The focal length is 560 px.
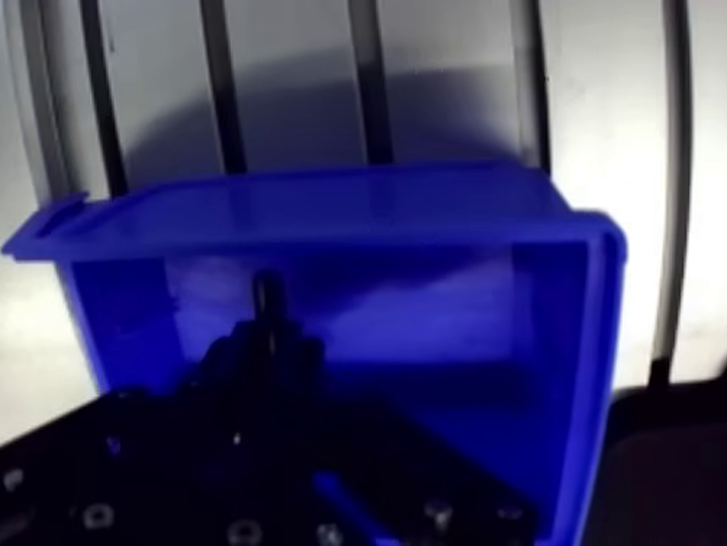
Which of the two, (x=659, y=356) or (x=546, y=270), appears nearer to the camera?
(x=546, y=270)

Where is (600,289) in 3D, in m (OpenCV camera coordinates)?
(0.049, 0.003, 0.108)

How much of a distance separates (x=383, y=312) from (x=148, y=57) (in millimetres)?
123

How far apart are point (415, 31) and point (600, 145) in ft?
0.223

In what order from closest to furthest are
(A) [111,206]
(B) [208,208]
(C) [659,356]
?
(B) [208,208] < (A) [111,206] < (C) [659,356]

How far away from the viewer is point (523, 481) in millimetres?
161

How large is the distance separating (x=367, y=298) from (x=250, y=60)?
9.0 cm

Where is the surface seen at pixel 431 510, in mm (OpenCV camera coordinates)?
(12, 42, 93)

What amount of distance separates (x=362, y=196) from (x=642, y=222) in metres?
0.099

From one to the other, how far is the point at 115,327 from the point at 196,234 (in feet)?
0.290

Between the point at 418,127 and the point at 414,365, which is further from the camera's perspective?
the point at 414,365

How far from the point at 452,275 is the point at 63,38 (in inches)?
6.70

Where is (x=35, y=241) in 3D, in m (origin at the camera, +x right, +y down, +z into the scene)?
(-0.088, -0.009, 0.130)

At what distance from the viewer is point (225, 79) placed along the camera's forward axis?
0.178 m

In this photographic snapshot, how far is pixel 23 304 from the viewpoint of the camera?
8.23 inches

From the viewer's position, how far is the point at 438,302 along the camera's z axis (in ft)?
0.621

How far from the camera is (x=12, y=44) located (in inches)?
6.57

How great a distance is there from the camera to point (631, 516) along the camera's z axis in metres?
0.209

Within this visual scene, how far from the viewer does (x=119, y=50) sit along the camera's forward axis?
174 millimetres

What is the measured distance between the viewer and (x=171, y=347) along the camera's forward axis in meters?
0.210

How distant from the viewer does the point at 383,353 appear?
20.0 centimetres

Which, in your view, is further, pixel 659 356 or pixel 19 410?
pixel 19 410

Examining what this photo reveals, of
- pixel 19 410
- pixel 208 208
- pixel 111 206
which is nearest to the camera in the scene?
pixel 208 208
